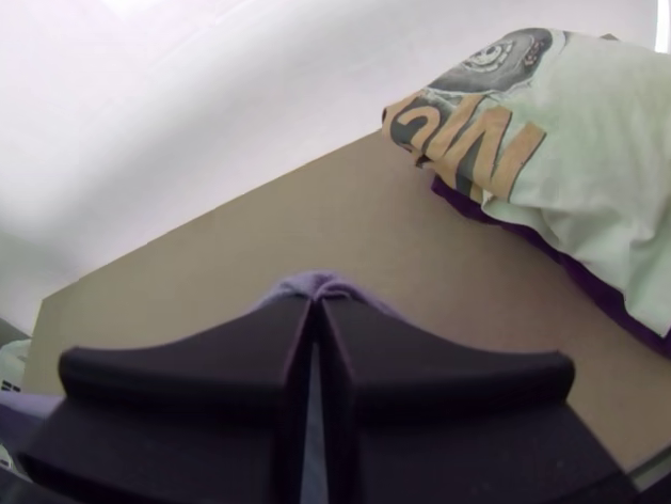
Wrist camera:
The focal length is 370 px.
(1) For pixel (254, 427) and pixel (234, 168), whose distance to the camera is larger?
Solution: Probably pixel (234, 168).
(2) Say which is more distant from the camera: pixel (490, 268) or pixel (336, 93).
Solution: Pixel (336, 93) is further away.
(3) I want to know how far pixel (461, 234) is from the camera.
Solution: Approximately 301 millimetres.
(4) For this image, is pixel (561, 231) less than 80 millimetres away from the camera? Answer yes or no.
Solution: No
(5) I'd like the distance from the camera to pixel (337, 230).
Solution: Somewhere near 370 millimetres.
